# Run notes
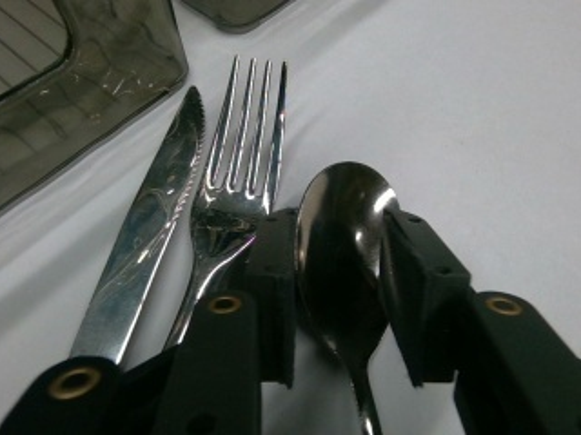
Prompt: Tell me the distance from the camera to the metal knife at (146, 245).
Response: 114 mm

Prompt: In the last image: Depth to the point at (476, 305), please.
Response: 67 mm

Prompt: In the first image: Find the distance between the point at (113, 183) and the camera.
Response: 127 mm

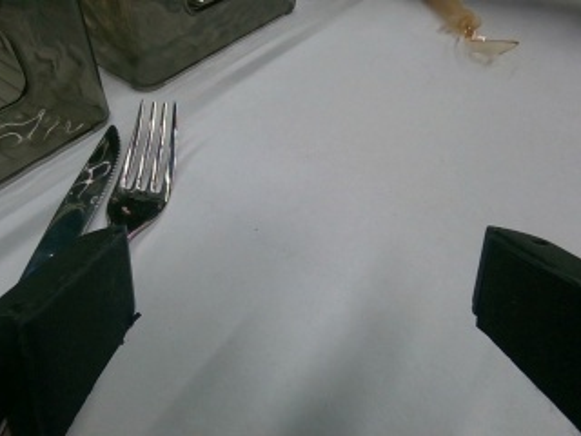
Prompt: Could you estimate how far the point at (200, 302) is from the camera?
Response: 140 mm

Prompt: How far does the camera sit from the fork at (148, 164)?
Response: 179 mm

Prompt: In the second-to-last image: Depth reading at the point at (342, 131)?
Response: 137 mm

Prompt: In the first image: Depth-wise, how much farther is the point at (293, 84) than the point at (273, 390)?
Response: 47 mm

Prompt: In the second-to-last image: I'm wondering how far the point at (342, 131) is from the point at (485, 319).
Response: 89 mm

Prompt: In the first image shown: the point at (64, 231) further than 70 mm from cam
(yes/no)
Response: yes

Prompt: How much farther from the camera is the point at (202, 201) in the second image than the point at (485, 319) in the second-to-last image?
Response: 107 mm

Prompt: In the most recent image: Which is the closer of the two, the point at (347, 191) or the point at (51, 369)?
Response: the point at (51, 369)

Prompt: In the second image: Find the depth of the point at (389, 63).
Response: 261 mm

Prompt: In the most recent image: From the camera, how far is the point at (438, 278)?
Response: 160 mm

